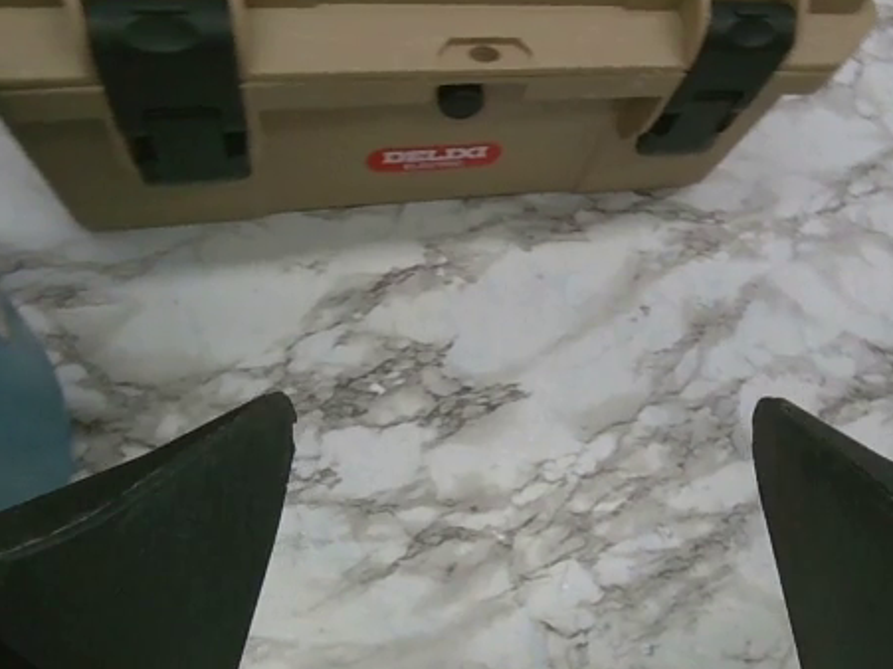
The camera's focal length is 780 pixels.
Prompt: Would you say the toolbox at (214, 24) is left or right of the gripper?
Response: left

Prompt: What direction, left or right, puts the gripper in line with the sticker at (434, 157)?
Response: left

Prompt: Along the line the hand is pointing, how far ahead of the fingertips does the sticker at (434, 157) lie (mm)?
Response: 279

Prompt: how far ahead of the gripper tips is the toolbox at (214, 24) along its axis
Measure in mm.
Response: 190

